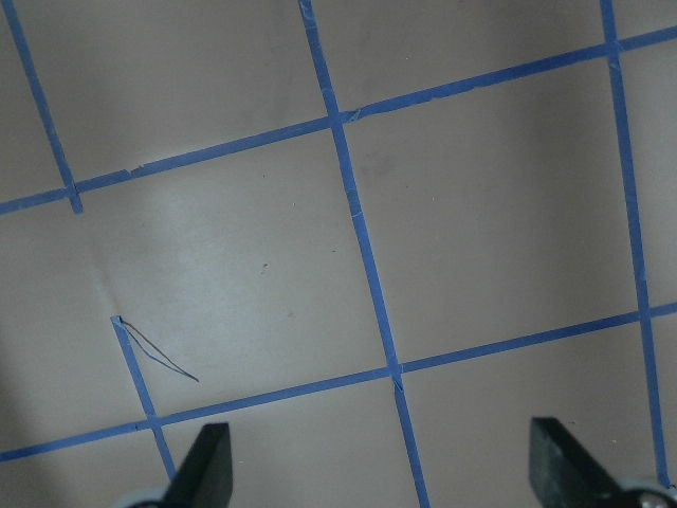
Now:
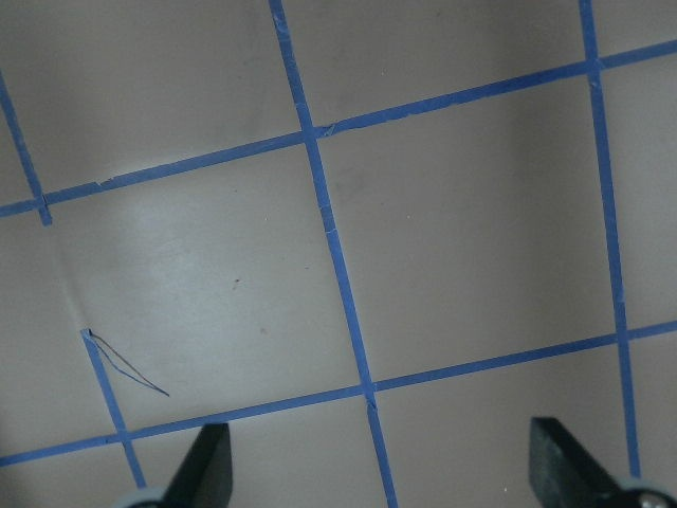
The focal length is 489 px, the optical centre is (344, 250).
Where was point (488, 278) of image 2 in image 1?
[511, 259]
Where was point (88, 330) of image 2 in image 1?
[118, 317]
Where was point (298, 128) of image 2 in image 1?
[324, 113]
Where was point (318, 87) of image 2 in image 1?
[344, 72]
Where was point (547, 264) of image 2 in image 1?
[570, 243]
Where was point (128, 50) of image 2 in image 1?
[158, 39]
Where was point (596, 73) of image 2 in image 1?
[615, 55]
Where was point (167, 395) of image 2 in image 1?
[196, 380]
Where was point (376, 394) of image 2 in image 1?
[402, 375]
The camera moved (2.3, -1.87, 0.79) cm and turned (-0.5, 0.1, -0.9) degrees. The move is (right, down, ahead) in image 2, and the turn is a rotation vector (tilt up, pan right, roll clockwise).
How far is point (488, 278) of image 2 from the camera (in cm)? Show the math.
Same point in image 1: (511, 259)
Lens distortion: small
Corrected for the turn = (511, 259) rotated by (0.5, -0.1, 0.9) degrees = (510, 257)
Shift in x = 510 − 488 = 22 px
Pixels from centre = 510 − 344 = 166 px
Depth = (focal length × move right − pixels from centre × move ahead) ÷ shift = (489 × 2.3 − 166 × 0.79) ÷ 22 = (1124.7 − 131.14) ÷ 22 = 993.56 ÷ 22 = 45.2 cm
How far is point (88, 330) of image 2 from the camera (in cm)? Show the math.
Same point in image 1: (118, 317)
Lens distortion: small
Corrected for the turn = (118, 317) rotated by (0.5, -0.1, 0.9) degrees = (116, 309)
Shift in x = 116 − 88 = 28 px
Pixels from centre = 116 − 344 = -228 px
Depth = (focal length × move right − pixels from centre × move ahead) ÷ shift = (489 × 2.3 − (-228) × 0.79) ÷ 28 = (1124.7 − (-180.12)) ÷ 28 = 1304.82 ÷ 28 = 46.6 cm
